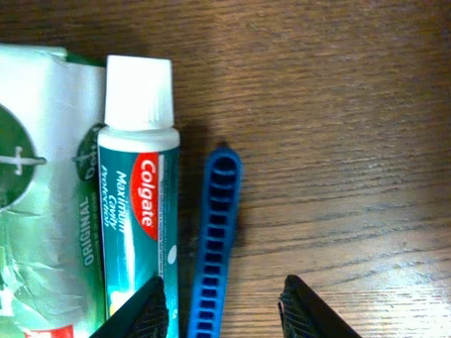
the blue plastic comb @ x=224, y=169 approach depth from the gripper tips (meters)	0.021
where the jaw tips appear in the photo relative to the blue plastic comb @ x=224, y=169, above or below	below
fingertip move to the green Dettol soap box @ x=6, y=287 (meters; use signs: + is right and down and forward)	(-0.057, -0.009, -0.008)
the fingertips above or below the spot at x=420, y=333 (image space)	above
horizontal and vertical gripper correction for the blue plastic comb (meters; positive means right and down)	(0.000, -0.031)
